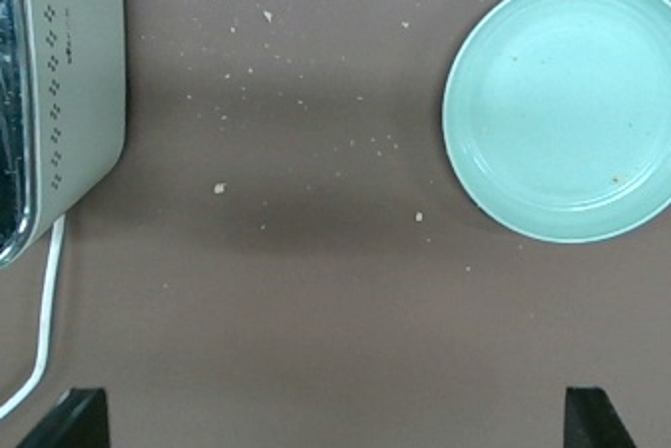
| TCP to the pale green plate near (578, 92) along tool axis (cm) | 41.1 |
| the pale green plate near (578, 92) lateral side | right |
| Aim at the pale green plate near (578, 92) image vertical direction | up |
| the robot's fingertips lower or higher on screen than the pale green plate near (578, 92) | lower |
